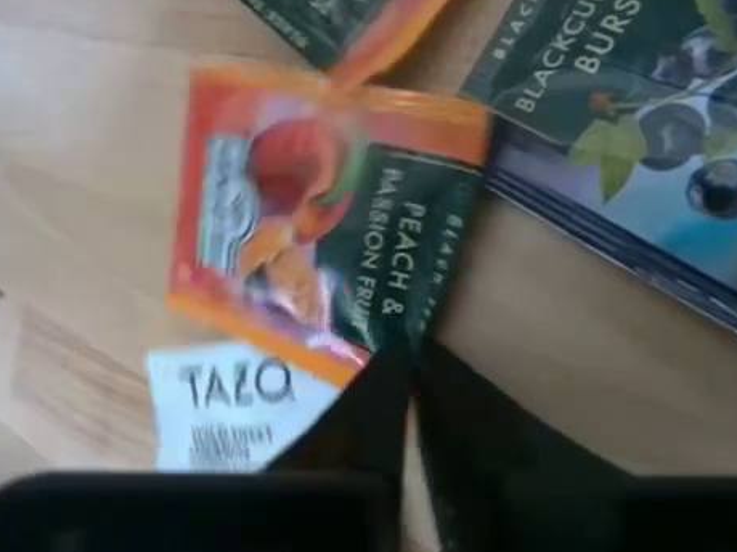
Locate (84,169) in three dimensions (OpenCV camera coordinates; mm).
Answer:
(-88, -33, 160)

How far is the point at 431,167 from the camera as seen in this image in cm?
9.7

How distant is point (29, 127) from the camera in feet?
0.57

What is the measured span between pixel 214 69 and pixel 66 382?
0.373 ft

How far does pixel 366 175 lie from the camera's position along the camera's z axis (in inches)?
4.04

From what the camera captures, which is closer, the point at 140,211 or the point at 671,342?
the point at 671,342

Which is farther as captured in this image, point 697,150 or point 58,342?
point 58,342

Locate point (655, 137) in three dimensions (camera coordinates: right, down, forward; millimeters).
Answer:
(45, -22, 82)

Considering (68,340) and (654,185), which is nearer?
(654,185)

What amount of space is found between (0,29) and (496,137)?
18.9 cm

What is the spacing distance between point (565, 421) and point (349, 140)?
6.6 centimetres

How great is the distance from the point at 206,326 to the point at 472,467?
8.8cm

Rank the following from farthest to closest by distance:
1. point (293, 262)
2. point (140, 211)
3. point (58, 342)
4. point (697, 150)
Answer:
point (58, 342), point (140, 211), point (293, 262), point (697, 150)

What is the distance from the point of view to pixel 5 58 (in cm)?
18.2

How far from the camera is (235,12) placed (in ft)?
0.42

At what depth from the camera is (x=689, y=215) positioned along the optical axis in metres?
0.08

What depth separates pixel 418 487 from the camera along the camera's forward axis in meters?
0.11

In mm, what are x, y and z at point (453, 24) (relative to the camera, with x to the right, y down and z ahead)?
(16, -48, 99)

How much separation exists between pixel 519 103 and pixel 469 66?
0.044 feet

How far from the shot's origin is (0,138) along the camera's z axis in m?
0.18

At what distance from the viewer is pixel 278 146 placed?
0.363 ft

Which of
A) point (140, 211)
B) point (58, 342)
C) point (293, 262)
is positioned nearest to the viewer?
point (293, 262)

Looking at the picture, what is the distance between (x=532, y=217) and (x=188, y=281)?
0.08 metres
